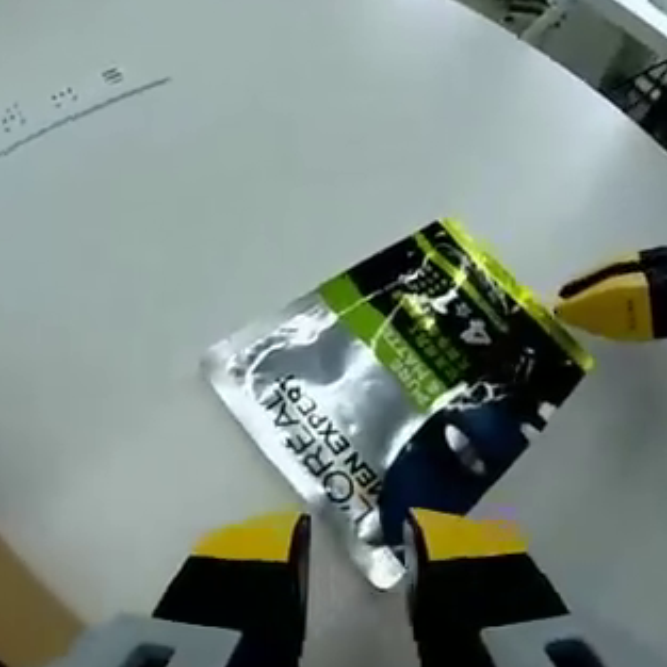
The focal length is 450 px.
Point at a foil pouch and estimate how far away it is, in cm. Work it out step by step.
Location: (399, 384)
Edges: (327, 283), (492, 484)
Size in pixels = sqrt((492 - 327)^2 + (484 - 283)^2) = 260 px
Actual size: about 12.0 cm
Distance = focal length * actual size / size in pixels = 450 * 12.0 / 260 = 20.8 cm
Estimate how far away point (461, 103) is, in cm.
34.3
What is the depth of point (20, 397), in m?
0.152
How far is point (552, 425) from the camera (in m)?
0.207
